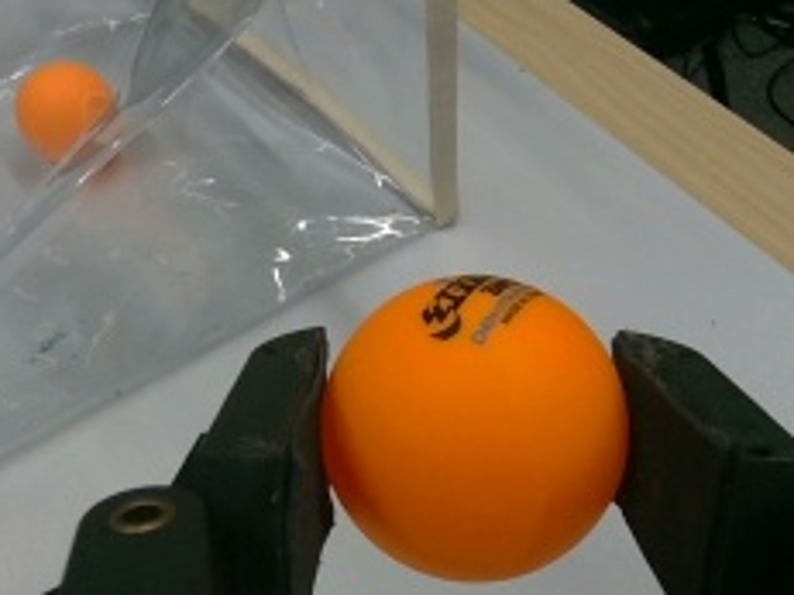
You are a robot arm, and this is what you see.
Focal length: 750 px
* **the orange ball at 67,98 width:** 3.9 centimetres
